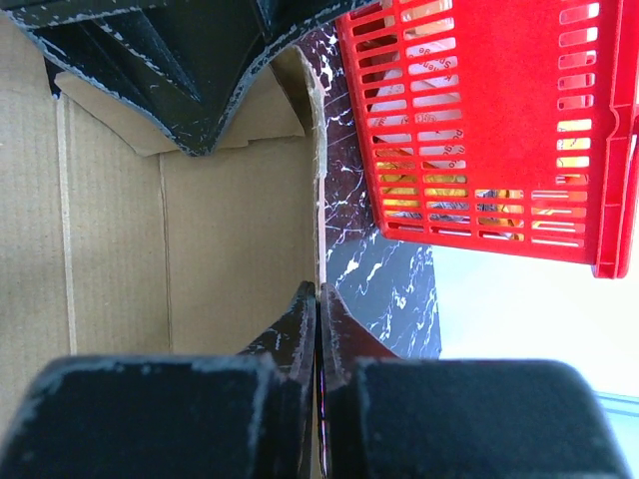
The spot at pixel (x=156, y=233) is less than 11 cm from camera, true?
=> No
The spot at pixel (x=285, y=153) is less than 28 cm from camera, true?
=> Yes
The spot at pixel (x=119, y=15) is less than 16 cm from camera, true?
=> Yes
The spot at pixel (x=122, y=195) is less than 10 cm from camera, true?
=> No
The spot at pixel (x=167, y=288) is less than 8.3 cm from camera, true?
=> No
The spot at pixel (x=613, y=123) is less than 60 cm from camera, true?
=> Yes
